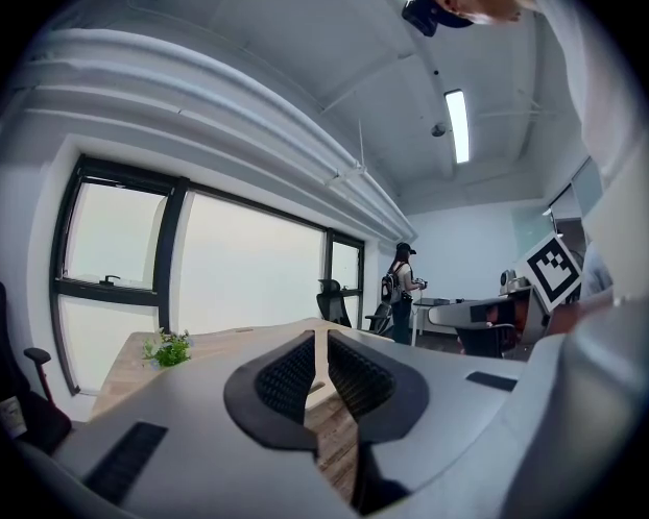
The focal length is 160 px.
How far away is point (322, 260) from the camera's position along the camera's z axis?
209.3cm

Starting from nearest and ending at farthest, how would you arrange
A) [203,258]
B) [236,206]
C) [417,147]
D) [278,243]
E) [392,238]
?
[203,258], [236,206], [278,243], [417,147], [392,238]

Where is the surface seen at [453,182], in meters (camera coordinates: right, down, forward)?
(2.887, -1.710, 2.733)

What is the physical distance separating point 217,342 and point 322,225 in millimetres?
1679

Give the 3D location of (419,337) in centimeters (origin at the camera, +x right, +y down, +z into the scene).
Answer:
(193.9, 159.2, 274.4)

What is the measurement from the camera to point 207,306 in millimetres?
1084

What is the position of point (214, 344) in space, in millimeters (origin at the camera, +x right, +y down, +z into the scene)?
(-580, 453, 677)

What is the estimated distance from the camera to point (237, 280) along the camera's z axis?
1289 mm

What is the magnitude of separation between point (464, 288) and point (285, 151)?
3618 millimetres

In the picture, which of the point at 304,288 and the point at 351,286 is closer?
the point at 304,288

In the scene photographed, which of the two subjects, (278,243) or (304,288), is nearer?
(278,243)

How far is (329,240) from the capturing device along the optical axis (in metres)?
2.10

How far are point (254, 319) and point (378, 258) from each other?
2.11 metres

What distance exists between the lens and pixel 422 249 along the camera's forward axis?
3113 mm

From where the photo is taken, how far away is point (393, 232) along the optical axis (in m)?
3.00

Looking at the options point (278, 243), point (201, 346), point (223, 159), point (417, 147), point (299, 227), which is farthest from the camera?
point (417, 147)

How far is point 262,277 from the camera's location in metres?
1.47

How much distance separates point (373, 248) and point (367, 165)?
1476 mm

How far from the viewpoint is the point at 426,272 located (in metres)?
3.00

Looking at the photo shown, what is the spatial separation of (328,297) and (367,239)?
1440mm

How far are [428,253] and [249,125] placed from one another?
3.60 metres

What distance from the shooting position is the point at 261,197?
126.6 centimetres
